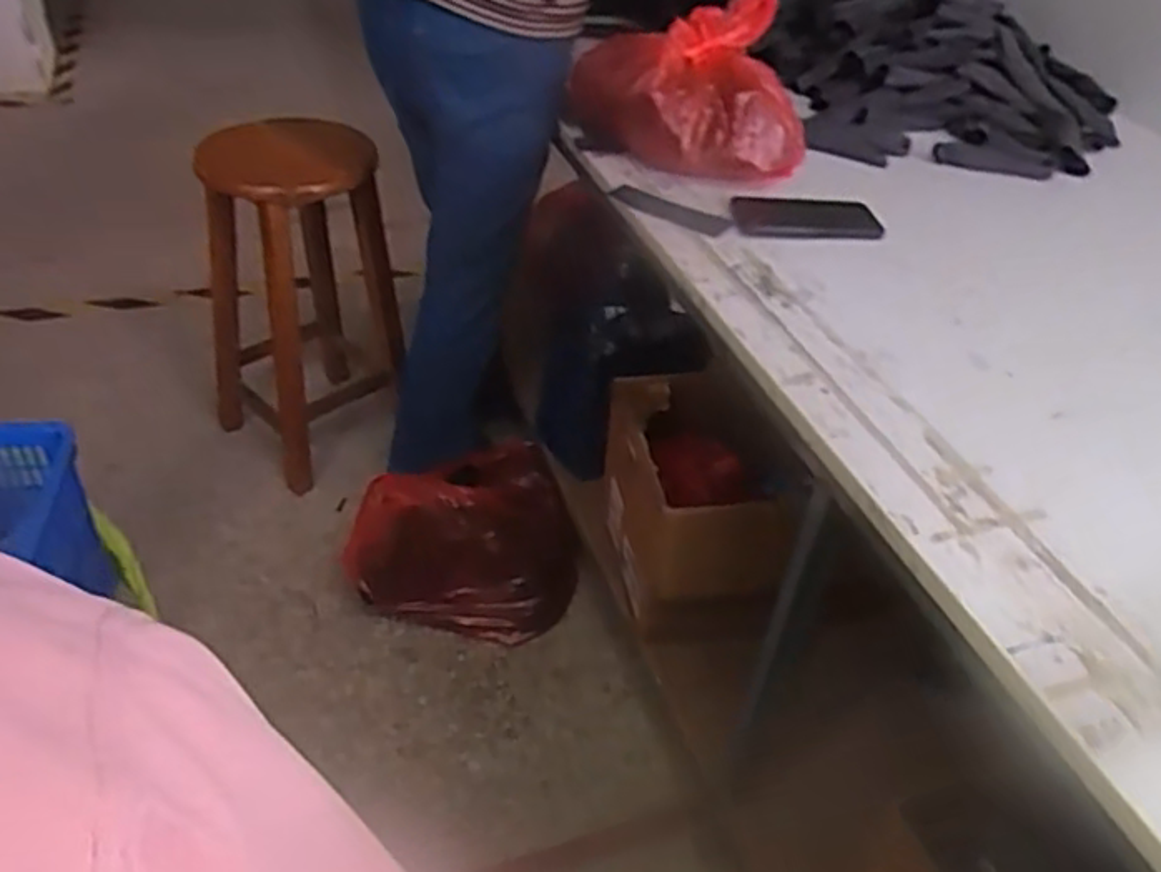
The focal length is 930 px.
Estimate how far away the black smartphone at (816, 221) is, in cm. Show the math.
Edge pixels: (731, 217), (882, 224)
Physical span across the line of sight ≈ 17.6 cm
Apparent span = √((882 - 731)² + (224 - 217)²) = 151 px
Depth = focal length × physical span / apparent span = 930 × 17.6 / 151 = 108.4 cm
